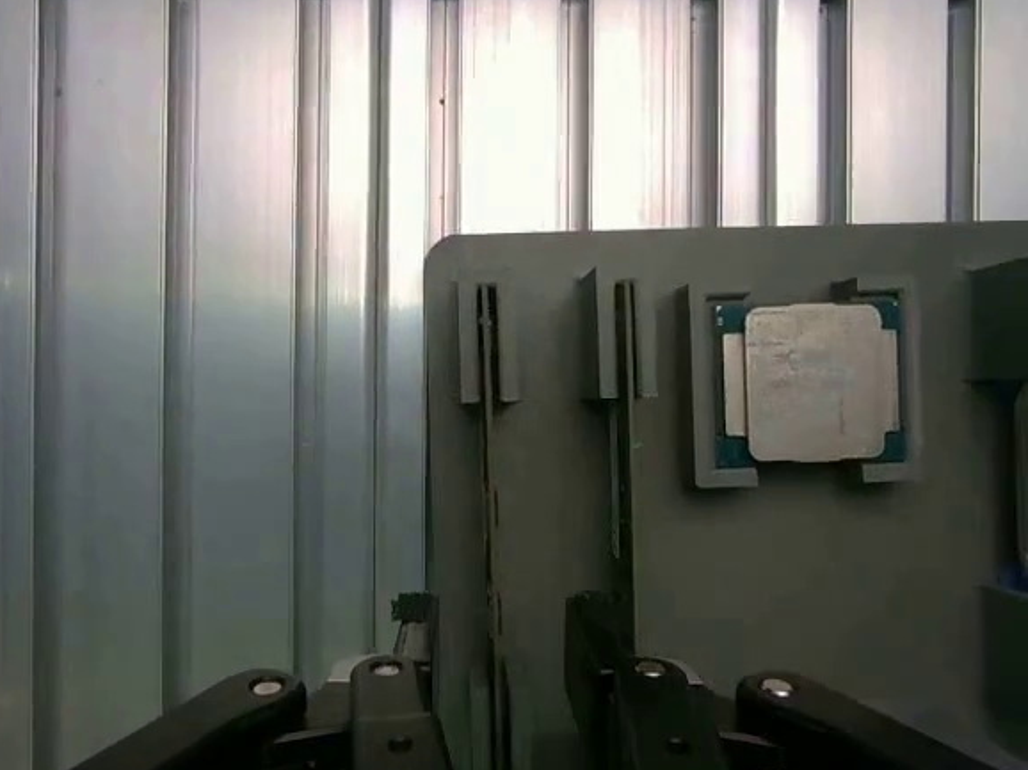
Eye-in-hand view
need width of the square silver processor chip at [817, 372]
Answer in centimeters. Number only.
4.2

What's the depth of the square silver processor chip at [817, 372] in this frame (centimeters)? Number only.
19.1

